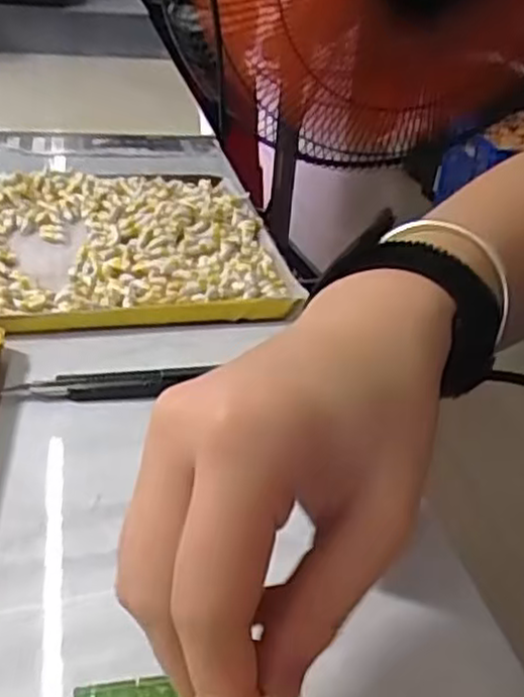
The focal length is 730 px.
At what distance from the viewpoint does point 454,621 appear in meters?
0.25

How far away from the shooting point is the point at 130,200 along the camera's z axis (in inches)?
21.91

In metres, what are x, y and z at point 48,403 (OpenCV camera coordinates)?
(-0.101, 0.028, 0.348)

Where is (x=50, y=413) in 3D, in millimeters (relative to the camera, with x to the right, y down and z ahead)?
(-99, 31, 343)

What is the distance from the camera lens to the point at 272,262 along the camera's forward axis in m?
0.48

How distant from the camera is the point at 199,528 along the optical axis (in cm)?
15.3

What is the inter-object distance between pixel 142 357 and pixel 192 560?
0.24 meters

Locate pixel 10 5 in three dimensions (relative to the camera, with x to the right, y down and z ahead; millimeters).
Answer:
(-412, -553, 1306)

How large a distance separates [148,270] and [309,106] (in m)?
0.40

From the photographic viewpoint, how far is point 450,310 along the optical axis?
0.733ft

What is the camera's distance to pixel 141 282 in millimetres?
449

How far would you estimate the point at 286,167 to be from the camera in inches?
35.03

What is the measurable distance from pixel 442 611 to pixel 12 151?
0.58 meters

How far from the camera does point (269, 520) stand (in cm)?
15.6

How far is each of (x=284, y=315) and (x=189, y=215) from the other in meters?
0.13

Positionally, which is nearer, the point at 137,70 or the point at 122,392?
the point at 122,392

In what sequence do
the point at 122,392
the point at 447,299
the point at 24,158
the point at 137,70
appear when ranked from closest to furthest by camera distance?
1. the point at 447,299
2. the point at 122,392
3. the point at 24,158
4. the point at 137,70

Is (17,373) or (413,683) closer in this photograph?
(413,683)

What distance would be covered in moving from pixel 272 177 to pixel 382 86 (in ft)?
0.57

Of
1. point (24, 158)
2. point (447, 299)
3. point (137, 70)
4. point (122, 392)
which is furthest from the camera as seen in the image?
point (137, 70)

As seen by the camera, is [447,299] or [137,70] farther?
[137,70]

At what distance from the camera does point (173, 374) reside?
0.36 m

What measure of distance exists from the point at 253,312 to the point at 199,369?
0.08m
